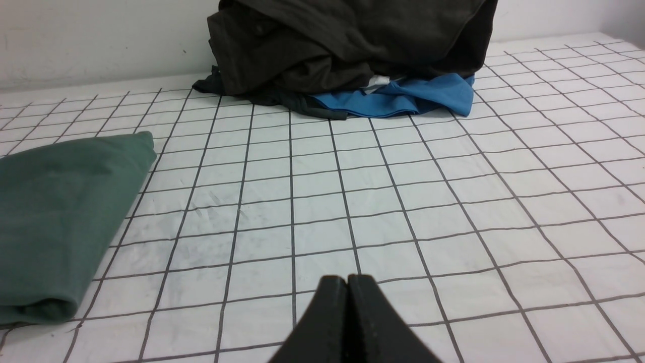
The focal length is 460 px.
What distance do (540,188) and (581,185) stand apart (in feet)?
0.118

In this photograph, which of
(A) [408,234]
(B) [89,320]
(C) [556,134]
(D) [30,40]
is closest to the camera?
(B) [89,320]

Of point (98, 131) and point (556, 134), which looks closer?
point (556, 134)

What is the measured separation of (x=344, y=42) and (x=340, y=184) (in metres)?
0.219

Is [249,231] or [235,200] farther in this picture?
[235,200]

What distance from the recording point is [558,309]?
0.995ft

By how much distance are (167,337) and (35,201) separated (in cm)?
18.3

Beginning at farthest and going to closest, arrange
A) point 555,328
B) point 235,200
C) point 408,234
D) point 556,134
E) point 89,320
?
point 556,134 → point 235,200 → point 408,234 → point 89,320 → point 555,328

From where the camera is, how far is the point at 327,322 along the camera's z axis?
0.089 m

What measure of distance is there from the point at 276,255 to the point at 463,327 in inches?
5.97

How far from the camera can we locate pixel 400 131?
1.733 feet

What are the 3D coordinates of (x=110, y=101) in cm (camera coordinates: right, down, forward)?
(-32.2, -12.8, 66.5)

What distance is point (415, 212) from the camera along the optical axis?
0.401 metres

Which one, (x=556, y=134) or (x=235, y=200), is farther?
(x=556, y=134)

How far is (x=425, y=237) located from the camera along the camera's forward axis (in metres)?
0.371

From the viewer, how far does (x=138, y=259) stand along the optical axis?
373mm

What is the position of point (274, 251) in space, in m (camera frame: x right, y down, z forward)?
(-0.047, 0.050, 0.369)

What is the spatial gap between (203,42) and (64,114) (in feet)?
0.748

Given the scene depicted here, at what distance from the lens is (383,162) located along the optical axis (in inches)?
18.68

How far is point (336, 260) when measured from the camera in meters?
0.355

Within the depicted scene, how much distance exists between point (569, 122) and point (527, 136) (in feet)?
0.204

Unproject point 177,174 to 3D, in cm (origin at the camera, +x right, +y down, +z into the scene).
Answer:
(-16.2, -1.6, 47.9)

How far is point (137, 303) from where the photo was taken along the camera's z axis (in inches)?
13.11
